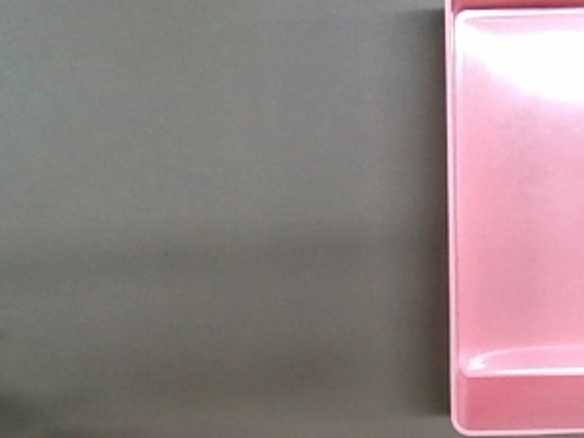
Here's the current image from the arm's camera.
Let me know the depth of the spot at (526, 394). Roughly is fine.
About 59 centimeters.
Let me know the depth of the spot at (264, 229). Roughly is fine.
About 64 centimeters.
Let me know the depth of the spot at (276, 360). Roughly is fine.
About 66 centimeters.
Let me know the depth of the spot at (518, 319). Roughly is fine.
About 62 centimeters.
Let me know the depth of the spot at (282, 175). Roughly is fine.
About 63 centimeters.
